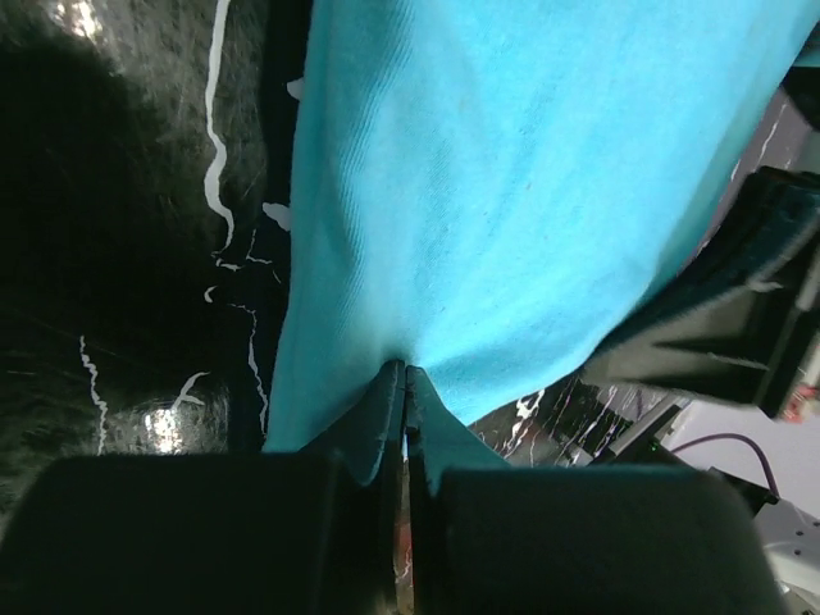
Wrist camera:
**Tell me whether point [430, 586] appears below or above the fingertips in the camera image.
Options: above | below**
below

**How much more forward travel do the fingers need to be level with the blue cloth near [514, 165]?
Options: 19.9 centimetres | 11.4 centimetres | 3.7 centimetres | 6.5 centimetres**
3.7 centimetres

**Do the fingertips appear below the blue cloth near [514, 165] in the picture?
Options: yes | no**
yes

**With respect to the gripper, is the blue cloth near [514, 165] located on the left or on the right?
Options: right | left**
right

